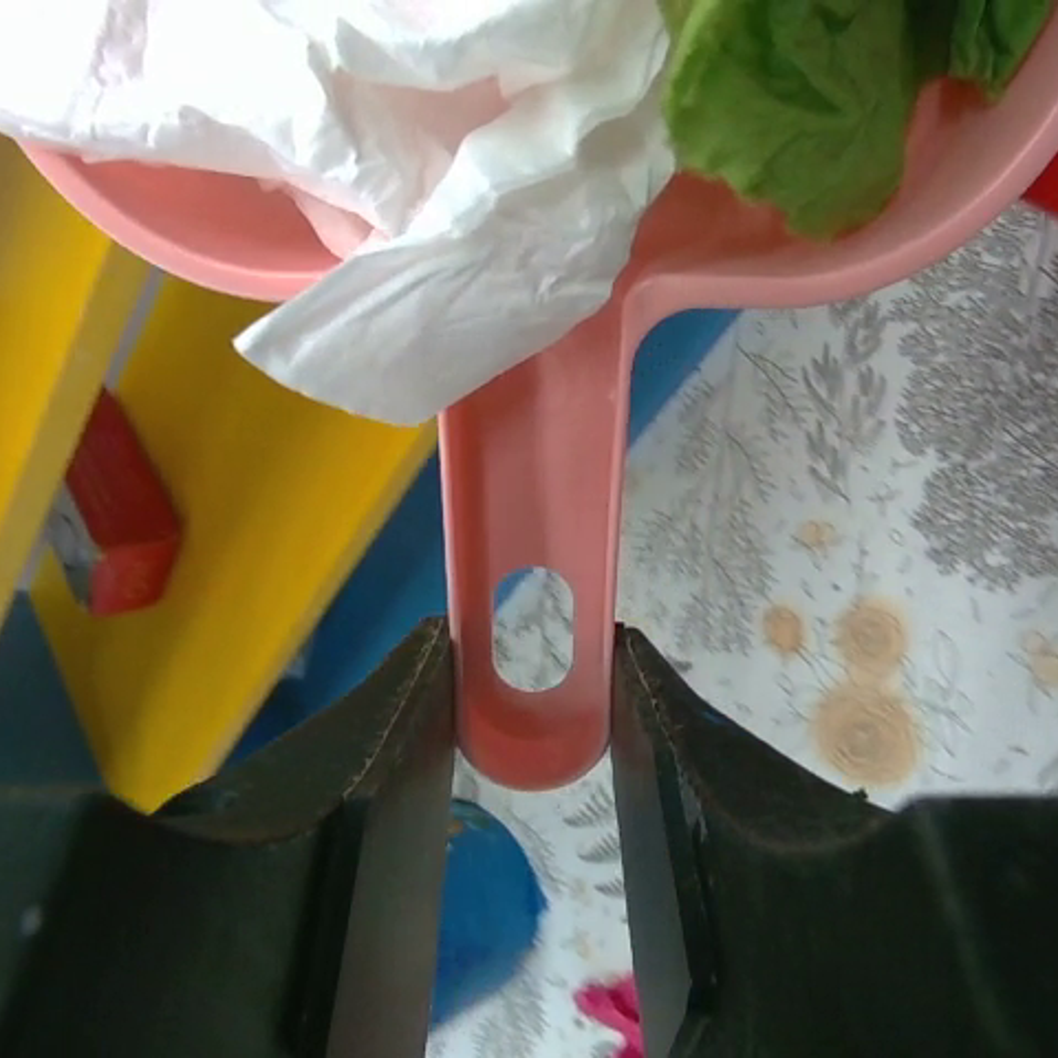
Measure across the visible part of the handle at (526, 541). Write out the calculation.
Actual span: about 2.5 cm
Edges: (445, 536), (619, 547)
Span in the image = sqrt((619 - 445)^2 + (547 - 536)^2) = 174 px
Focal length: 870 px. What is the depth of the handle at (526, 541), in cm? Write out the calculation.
Depth = focal length * actual span / span in the image = 870 * 2.5 / 174 = 12.5 cm
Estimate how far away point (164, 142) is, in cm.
9.5
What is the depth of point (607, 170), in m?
0.09
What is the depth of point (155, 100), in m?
0.09
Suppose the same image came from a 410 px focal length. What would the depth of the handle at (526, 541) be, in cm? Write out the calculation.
Depth = focal length * actual span / span in the image = 410 * 2.5 / 174 = 5.9 cm
